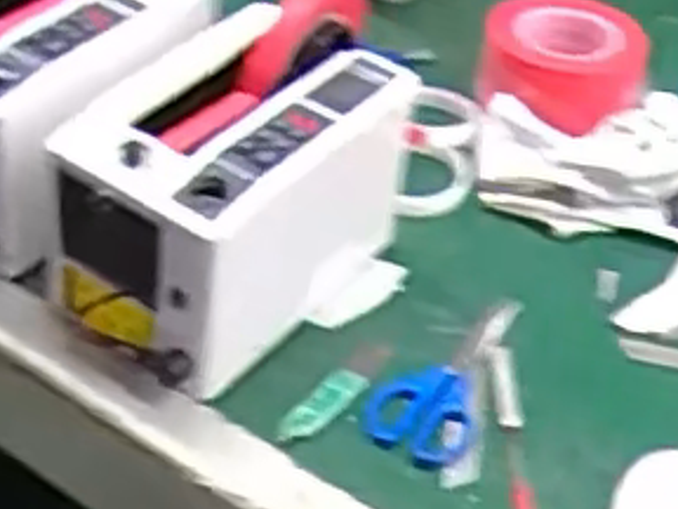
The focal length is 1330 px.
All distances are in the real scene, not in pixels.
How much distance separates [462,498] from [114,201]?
27.9cm

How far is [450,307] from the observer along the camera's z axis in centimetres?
95.2

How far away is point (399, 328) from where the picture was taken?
0.935 metres

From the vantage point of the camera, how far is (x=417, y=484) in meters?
0.830

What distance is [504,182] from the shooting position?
3.391ft

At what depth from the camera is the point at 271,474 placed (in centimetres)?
81.7

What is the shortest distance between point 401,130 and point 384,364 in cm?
23.9

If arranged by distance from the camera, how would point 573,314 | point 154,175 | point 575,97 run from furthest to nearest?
point 575,97, point 573,314, point 154,175

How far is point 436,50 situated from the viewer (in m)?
1.227

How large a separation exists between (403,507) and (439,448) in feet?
0.154

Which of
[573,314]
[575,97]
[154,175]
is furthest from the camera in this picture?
[575,97]

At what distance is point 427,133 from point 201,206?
0.342m

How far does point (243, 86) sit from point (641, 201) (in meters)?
0.328

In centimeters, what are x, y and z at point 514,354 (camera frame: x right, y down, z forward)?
(12.4, 7.0, 93.8)

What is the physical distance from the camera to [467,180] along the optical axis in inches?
41.22

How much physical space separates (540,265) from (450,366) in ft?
0.431

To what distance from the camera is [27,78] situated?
0.862 metres

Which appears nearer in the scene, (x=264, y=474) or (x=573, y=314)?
(x=264, y=474)

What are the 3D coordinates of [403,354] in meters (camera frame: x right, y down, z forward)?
(0.045, 0.069, 0.918)

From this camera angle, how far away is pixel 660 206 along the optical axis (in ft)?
3.341

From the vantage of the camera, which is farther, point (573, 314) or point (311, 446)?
point (573, 314)

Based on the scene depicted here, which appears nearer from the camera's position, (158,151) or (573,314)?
(158,151)

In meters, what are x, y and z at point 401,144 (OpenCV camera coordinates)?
(0.050, -0.088, 1.072)
